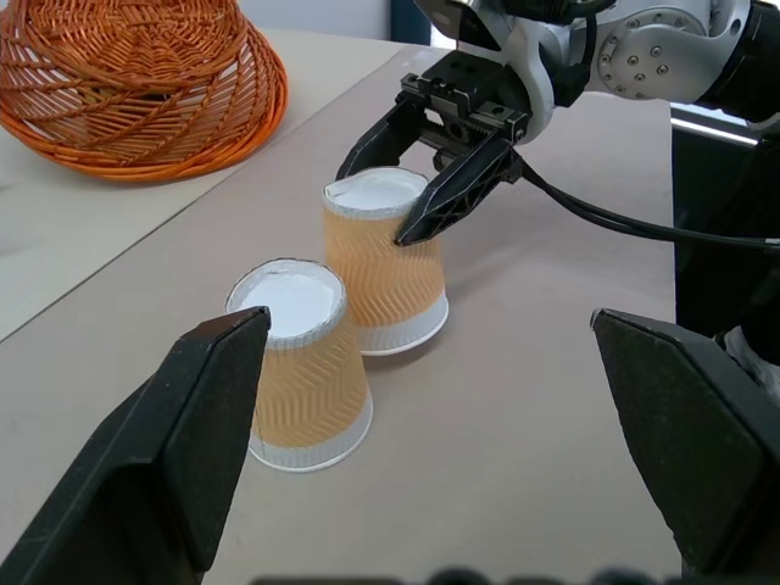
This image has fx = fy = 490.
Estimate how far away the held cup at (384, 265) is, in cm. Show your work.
Real size: about 9.9 cm
Endpoints: (366, 170), (402, 352)
Size in the image = sqrt((402 - 366)^2 + (352 - 170)^2) = 186 px
Distance from the camera = focal length * real size / size in the image = 490 * 9.9 / 186 = 26.1 cm
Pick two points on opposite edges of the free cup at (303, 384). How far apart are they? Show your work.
Real size: about 10.1 cm
Endpoints: (282, 258), (318, 468)
Size in the image = sqrt((318 - 282)^2 + (468 - 258)^2) = 213 px
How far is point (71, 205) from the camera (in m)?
0.404
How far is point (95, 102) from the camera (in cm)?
38.2
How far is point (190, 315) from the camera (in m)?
0.310
